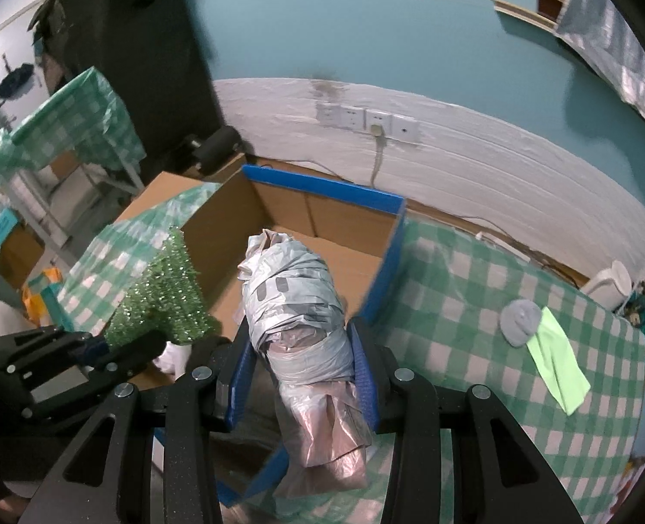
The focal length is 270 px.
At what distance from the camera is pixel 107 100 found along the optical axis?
417mm

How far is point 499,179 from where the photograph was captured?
0.63m

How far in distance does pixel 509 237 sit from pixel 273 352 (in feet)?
3.11

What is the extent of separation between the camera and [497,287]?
312mm

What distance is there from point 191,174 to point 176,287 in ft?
3.32

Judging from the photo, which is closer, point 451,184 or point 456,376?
point 456,376

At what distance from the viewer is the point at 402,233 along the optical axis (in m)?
0.28

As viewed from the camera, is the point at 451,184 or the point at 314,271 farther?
the point at 451,184

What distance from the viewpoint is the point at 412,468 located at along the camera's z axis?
4.2 cm

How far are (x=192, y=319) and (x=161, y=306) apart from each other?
0.02 m

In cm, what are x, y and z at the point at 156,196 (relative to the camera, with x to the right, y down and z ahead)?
(-35.9, -14.2, 48.9)

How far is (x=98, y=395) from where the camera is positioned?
0.09m

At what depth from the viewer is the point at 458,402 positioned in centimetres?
6.7

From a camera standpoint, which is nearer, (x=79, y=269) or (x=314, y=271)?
(x=314, y=271)

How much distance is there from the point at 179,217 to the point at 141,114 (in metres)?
0.59

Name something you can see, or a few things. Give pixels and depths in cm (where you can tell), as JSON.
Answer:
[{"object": "light green cloth", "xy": [557, 366]}, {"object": "grey sock ball", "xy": [519, 322], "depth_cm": 26.0}, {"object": "checked tablecloth", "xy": [464, 322], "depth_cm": 29.8}]

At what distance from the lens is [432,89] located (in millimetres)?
548

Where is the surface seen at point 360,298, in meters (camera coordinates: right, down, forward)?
(0.046, 0.044, 0.322)
